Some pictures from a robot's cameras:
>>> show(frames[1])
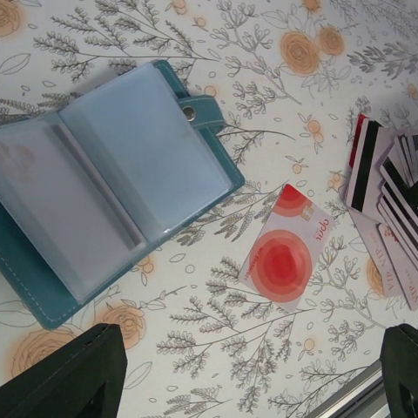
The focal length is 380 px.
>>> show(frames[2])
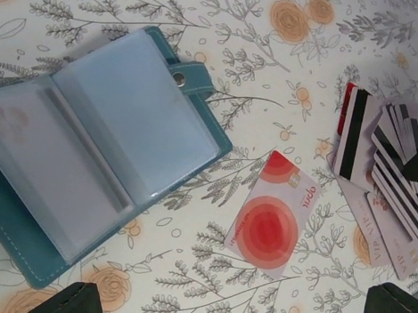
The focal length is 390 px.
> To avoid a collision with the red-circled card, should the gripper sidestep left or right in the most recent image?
left
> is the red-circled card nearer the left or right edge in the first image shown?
right
